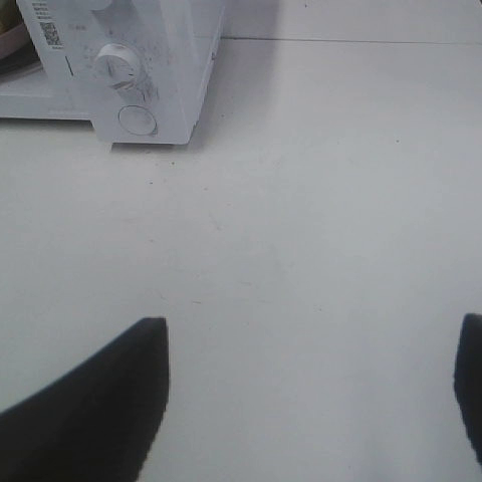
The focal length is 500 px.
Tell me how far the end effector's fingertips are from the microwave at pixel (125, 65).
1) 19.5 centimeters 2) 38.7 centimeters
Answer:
2
